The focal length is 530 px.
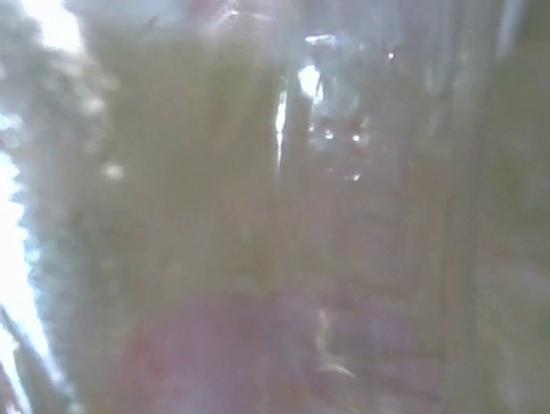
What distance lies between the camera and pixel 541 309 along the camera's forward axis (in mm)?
217

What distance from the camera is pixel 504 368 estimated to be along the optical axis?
219 mm

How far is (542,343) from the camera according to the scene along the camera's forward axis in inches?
8.52

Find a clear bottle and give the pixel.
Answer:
(254, 246)

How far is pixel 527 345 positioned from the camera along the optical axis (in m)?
0.22

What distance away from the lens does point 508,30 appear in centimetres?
22.2
